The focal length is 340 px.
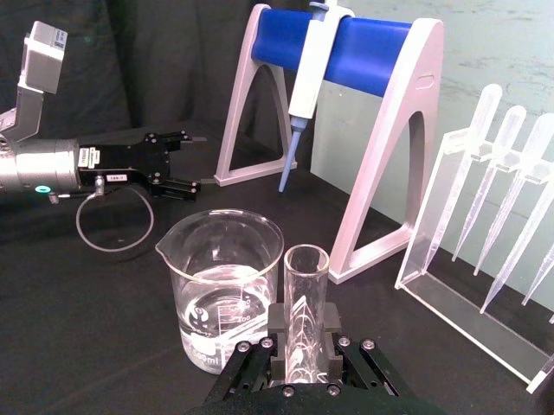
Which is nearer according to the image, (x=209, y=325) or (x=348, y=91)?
(x=209, y=325)

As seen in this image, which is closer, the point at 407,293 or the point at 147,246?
the point at 407,293

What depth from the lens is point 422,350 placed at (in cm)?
33.3

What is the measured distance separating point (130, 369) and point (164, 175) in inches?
7.94

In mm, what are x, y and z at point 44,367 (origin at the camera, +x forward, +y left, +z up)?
(294, 202, -139)

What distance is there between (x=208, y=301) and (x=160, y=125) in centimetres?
67.1

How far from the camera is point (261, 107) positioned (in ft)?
2.986

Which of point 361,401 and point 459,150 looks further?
point 459,150

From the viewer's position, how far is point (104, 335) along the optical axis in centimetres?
32.4

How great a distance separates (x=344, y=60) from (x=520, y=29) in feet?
1.330

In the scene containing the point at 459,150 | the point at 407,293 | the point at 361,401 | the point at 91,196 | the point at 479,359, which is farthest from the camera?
the point at 407,293

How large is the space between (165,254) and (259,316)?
86 millimetres

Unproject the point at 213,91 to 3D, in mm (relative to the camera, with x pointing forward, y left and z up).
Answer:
(851, 158, 293)

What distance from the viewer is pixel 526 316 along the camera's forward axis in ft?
1.250

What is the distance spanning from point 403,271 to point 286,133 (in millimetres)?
335

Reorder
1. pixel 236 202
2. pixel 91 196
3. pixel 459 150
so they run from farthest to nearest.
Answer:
1. pixel 236 202
2. pixel 91 196
3. pixel 459 150

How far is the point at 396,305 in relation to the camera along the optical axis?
382mm

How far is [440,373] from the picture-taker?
1.027ft

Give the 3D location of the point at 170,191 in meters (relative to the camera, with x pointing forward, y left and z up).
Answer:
(0.393, 0.122, 0.019)

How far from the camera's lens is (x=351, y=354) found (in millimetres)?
135

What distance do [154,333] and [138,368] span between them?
0.037 metres

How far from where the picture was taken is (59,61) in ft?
0.893

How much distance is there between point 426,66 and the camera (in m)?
0.312
